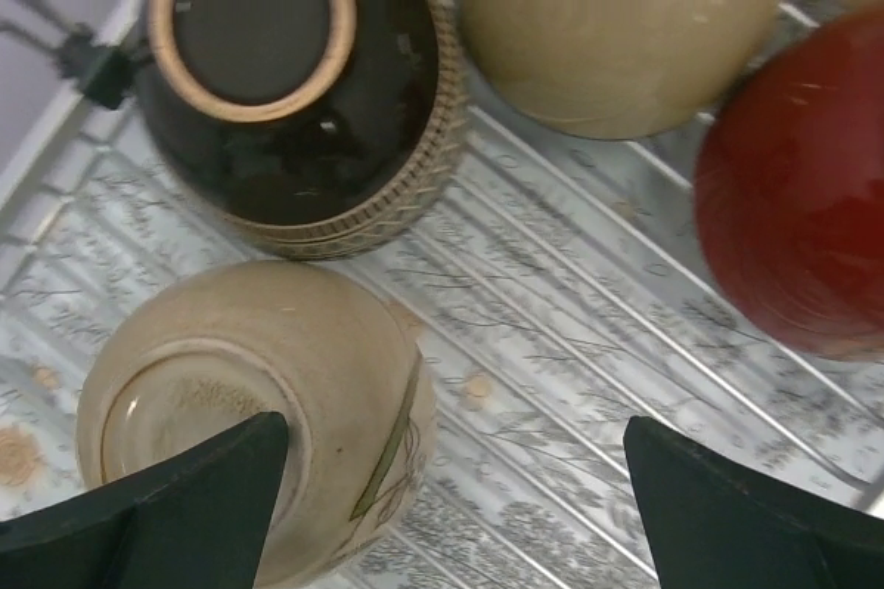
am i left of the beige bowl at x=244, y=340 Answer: no
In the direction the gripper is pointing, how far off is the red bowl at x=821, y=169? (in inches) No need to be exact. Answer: 2 in
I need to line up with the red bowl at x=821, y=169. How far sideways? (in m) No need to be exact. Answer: 0.10 m right
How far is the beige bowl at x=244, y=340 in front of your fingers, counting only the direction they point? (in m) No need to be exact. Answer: 0.02 m
